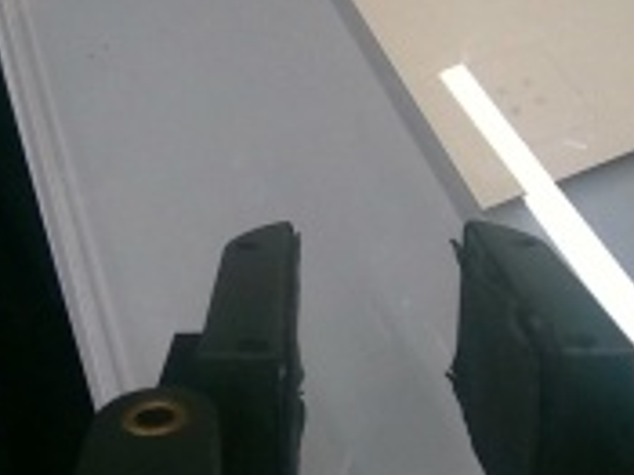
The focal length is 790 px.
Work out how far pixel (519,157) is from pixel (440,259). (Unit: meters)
0.032 meters
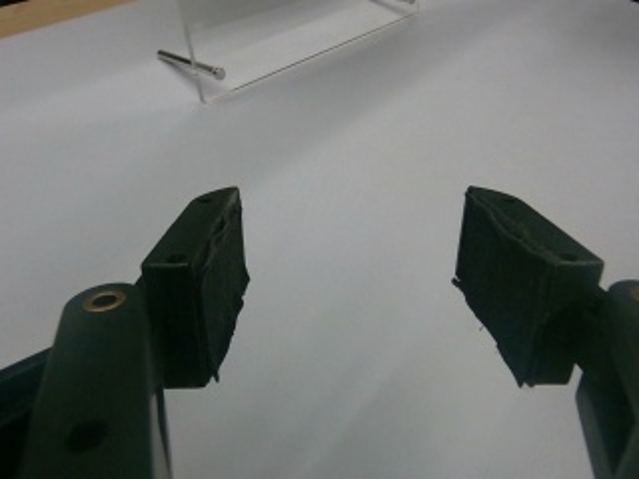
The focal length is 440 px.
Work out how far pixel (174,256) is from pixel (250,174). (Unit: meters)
0.170 meters
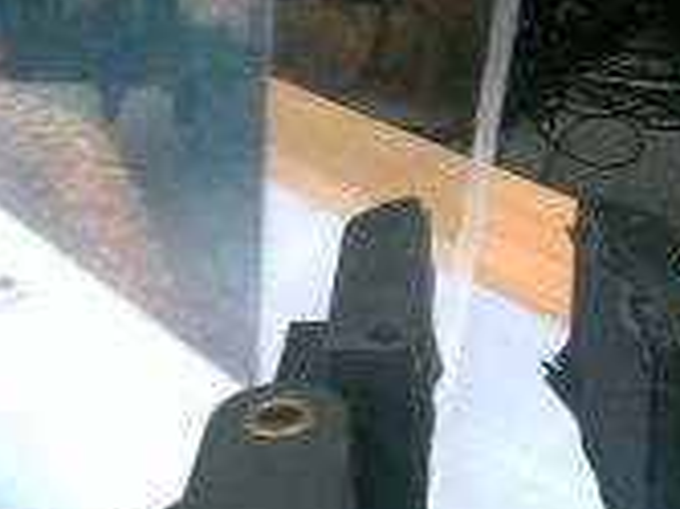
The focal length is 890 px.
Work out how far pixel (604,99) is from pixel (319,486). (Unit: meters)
1.851 meters
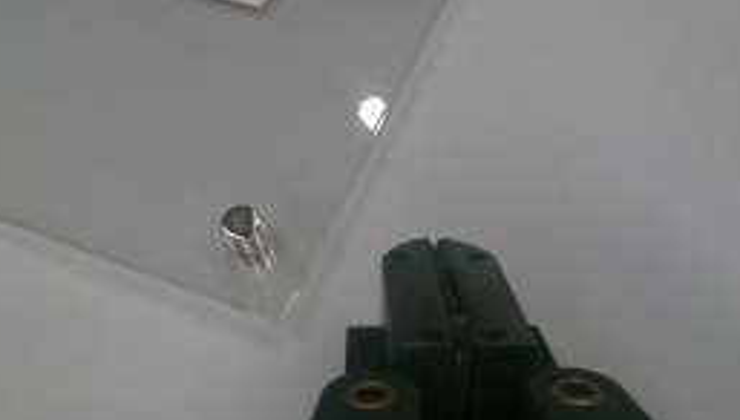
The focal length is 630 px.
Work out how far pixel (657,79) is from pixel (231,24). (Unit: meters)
0.136 meters
